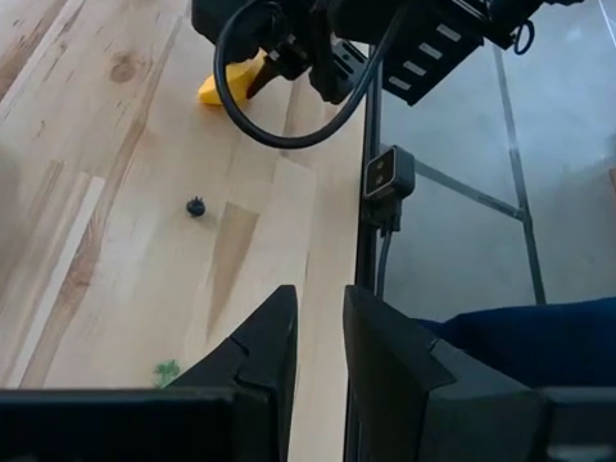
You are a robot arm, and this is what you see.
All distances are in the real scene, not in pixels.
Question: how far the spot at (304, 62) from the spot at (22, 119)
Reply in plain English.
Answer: Best guess: 21.9 centimeters.

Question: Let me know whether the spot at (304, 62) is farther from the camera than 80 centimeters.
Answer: No

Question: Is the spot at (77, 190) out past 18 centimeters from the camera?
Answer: Yes

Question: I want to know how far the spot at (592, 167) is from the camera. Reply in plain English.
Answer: That's 296.9 centimeters.

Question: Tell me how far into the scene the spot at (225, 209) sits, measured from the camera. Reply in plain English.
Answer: 35.4 centimeters from the camera.

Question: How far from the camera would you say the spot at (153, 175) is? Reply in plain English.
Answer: About 33.4 centimeters from the camera.

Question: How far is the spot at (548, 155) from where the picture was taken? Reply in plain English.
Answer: It's roughly 272.5 centimeters from the lens.

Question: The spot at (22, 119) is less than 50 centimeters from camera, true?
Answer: Yes

